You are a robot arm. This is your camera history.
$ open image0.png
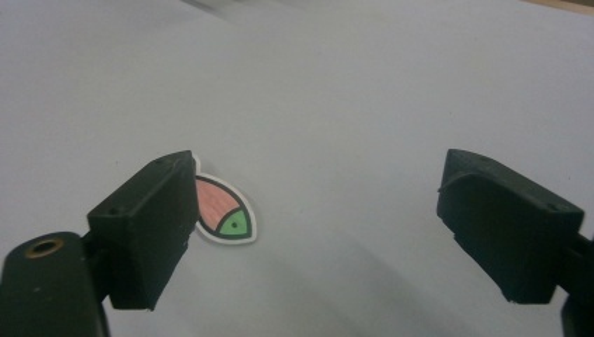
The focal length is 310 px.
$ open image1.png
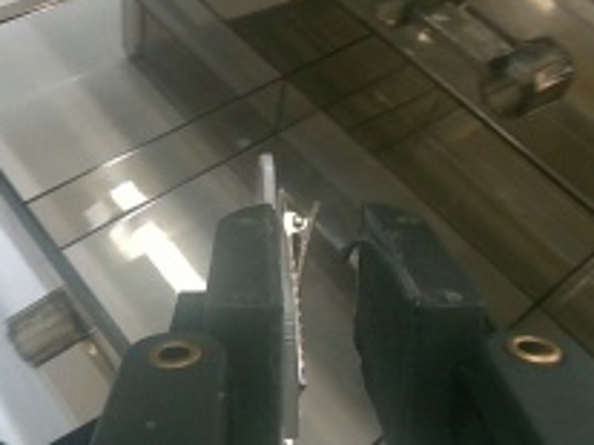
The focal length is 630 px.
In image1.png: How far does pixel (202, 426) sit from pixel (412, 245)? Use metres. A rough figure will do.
~0.04 m
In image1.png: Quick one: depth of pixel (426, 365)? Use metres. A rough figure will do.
~0.07 m
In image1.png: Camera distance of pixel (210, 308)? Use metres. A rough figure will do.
~0.08 m
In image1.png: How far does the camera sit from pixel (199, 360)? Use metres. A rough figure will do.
~0.07 m
